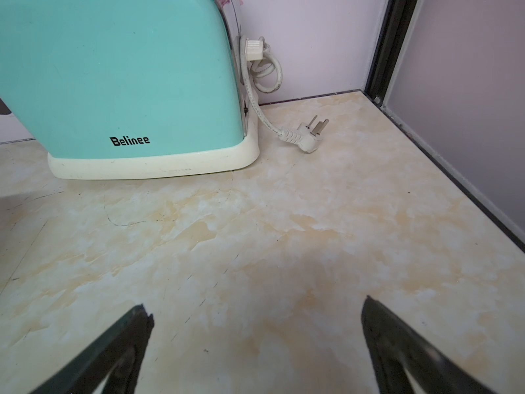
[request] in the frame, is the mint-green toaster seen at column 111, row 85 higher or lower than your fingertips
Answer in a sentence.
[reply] In the frame, the mint-green toaster seen at column 111, row 85 appears higher than the fingertips.
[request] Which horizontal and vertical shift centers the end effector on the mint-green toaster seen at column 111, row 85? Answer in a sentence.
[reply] To aim the arm at the mint-green toaster seen at column 111, row 85, jog it 14.5 cm left and 7.9 cm up.
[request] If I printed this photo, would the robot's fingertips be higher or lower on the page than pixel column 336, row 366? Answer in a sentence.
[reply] The robot's fingertips are higher in the photo.
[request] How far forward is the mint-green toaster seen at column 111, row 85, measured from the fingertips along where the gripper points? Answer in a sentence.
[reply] The approach depth from the fingertips to the mint-green toaster seen at column 111, row 85 is about 17.4 cm.
